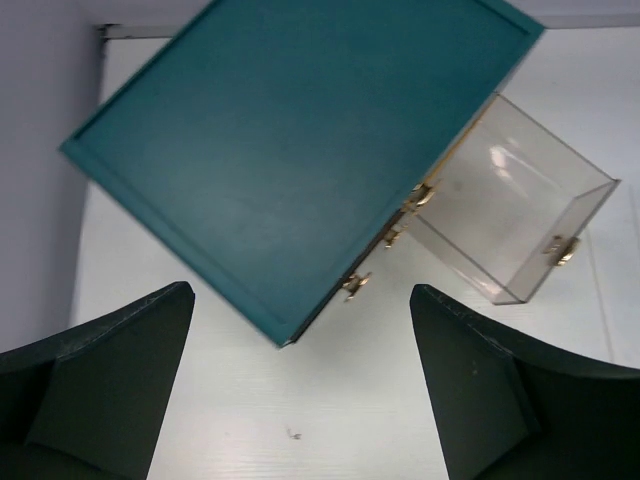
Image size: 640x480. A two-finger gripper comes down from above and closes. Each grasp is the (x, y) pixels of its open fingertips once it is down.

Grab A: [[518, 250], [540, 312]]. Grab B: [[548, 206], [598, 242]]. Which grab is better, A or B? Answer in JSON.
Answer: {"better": "A", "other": "off_balance"}

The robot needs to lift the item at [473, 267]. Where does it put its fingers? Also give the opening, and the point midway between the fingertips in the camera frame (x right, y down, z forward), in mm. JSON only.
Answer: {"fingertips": [[529, 249], [543, 294]], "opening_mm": 46, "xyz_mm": [221, 25, 389]}

